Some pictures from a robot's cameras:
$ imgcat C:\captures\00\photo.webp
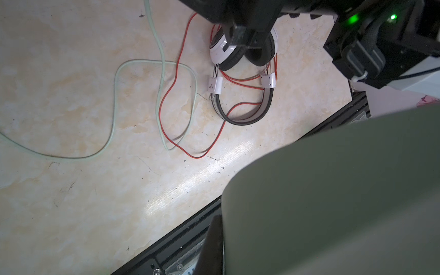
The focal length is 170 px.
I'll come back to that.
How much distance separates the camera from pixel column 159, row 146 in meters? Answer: 0.373 metres
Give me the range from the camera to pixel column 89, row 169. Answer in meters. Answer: 0.331 metres
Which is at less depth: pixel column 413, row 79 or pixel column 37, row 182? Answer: pixel column 413, row 79
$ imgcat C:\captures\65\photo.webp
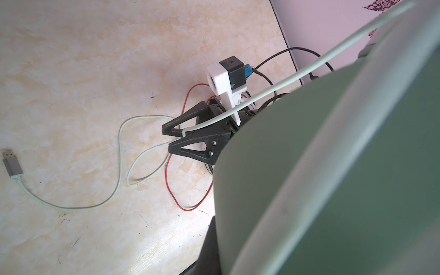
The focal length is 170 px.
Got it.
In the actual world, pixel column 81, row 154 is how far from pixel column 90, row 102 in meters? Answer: 0.112 metres
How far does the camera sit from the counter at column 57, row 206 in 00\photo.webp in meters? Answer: 0.320 metres
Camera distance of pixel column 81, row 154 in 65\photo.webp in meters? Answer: 0.385 metres
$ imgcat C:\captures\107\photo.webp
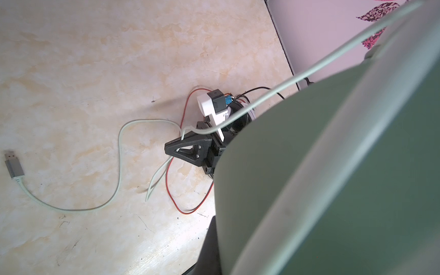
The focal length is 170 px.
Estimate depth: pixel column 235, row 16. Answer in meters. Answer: 0.614 metres
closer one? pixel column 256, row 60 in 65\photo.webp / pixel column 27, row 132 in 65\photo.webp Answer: pixel column 27, row 132 in 65\photo.webp
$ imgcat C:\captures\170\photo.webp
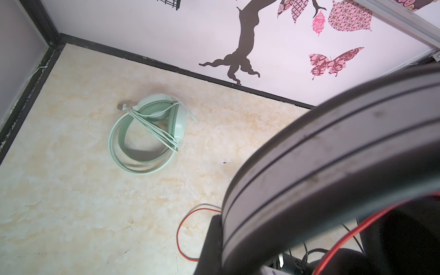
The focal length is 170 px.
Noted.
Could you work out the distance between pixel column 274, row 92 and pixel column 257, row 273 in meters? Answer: 0.780 metres
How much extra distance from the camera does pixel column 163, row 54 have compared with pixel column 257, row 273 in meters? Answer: 0.543 metres
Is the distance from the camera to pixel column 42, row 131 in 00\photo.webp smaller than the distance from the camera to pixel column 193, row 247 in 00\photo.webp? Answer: yes
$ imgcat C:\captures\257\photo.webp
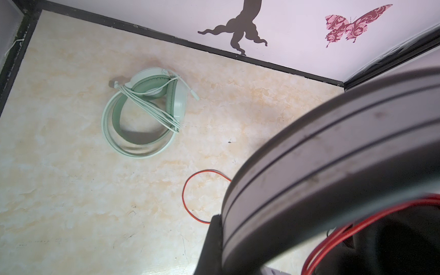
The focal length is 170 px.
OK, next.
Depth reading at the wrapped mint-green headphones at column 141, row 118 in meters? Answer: 0.471 metres
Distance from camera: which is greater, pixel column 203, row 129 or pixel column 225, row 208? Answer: pixel column 203, row 129
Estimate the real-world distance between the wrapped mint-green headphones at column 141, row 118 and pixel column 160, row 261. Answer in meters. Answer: 0.334 metres
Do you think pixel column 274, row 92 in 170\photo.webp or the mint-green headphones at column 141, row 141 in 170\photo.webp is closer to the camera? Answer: the mint-green headphones at column 141, row 141 in 170\photo.webp
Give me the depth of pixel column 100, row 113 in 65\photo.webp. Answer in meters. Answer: 0.406 metres
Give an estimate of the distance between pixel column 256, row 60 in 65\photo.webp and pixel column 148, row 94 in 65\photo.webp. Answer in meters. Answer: 0.394 metres
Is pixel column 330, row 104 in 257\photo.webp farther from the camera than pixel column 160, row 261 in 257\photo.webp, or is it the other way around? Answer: pixel column 160, row 261 in 257\photo.webp
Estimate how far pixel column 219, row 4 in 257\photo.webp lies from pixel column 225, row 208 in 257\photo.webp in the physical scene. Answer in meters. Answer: 0.553 metres
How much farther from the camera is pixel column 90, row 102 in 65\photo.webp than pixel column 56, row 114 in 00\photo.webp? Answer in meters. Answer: 0.094 metres
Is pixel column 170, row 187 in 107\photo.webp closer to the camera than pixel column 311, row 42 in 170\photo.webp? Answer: yes
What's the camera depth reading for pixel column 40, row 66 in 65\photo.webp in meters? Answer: 0.369 metres
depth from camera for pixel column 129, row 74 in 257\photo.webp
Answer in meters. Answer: 0.484 metres
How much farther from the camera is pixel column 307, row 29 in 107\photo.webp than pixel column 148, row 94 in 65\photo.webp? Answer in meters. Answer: 0.203 metres
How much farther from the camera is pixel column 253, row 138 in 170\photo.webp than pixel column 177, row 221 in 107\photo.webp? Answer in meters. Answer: 0.190 metres
